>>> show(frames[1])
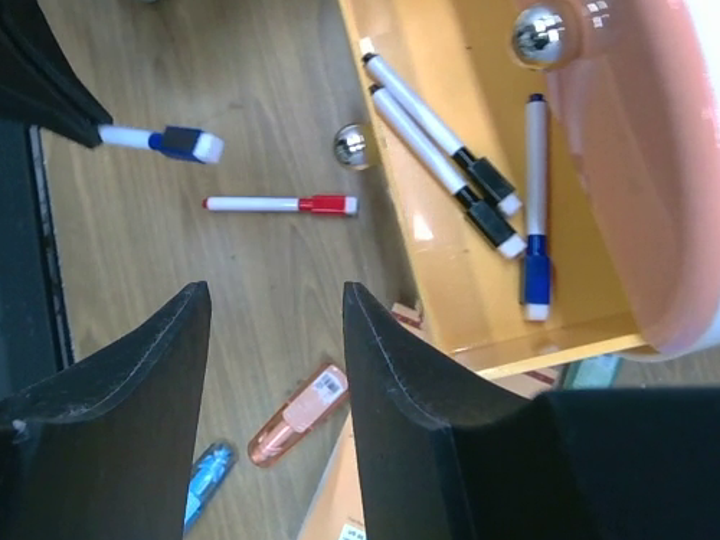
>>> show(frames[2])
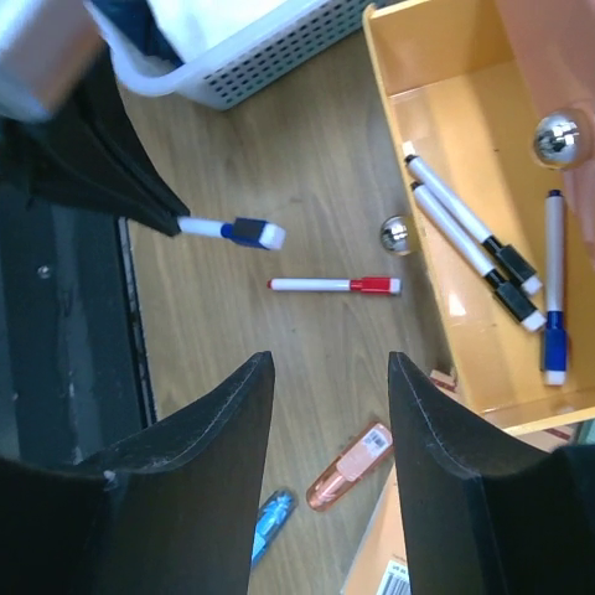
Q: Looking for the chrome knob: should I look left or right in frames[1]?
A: right
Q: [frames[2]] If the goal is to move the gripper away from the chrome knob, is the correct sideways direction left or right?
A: left
